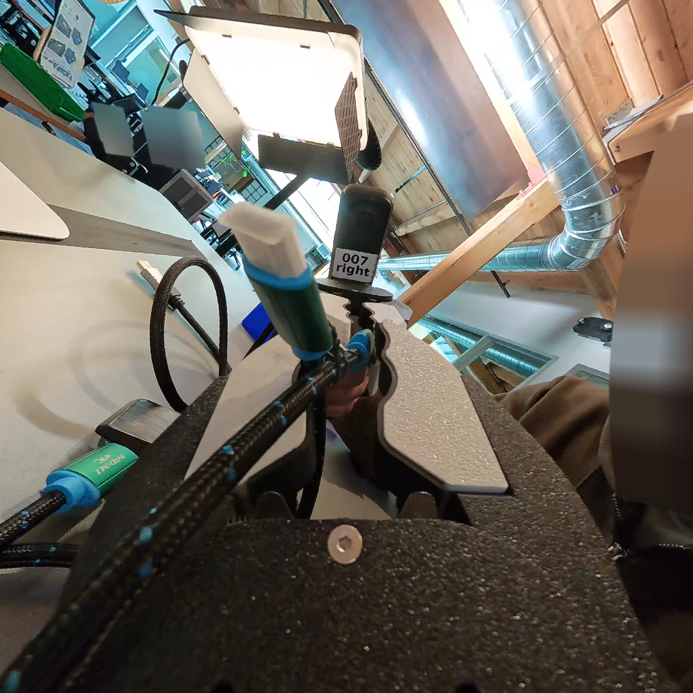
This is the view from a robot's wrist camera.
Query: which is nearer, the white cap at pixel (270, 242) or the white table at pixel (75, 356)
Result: The white cap, it seems.
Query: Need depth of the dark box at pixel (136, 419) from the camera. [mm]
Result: Roughly 151 millimetres from the viewpoint.
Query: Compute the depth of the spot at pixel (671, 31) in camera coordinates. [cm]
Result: The camera is 148 centimetres from the spot at pixel (671, 31).
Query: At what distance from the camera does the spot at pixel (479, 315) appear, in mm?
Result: 3888 millimetres.
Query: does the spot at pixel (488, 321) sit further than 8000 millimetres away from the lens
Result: no
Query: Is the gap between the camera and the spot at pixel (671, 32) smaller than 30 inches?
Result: no
